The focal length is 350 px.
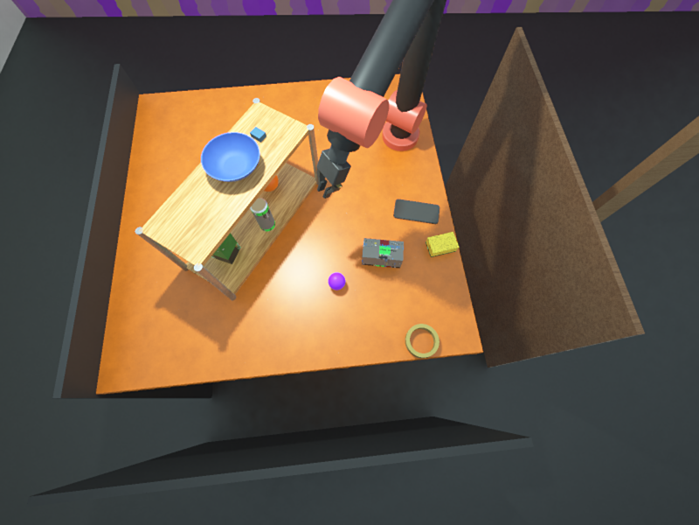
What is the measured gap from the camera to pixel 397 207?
1228mm

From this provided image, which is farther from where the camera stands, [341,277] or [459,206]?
[459,206]

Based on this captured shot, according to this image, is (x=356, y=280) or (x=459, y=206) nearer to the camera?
(x=356, y=280)

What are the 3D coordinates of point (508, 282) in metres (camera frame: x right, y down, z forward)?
(0.719, 0.089, 1.599)

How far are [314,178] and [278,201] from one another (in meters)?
0.15

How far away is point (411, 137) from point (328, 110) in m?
0.66

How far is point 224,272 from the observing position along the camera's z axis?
1133mm

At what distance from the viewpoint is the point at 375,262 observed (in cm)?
113.2

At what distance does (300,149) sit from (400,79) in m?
0.44

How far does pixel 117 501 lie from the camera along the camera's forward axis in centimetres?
170.5

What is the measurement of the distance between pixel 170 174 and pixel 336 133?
820 millimetres

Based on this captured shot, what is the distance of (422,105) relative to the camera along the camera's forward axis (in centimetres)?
117.7

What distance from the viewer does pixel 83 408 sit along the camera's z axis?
1.86 m

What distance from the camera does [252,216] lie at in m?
1.21

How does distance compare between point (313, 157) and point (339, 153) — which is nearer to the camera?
point (339, 153)

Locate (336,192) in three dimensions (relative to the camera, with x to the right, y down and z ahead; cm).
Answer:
(-4.5, -24.8, 125.9)

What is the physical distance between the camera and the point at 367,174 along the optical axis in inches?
50.66
